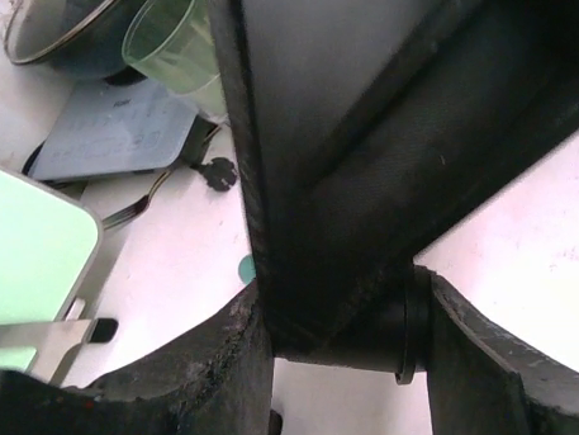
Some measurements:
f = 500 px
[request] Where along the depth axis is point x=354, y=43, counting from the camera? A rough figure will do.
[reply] 8 cm.
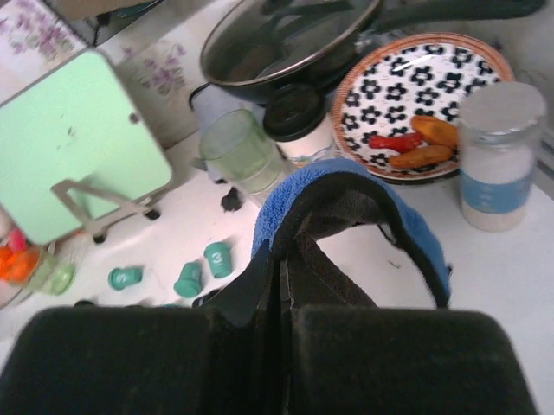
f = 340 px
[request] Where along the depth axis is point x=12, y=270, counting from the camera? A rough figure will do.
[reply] 63 cm.
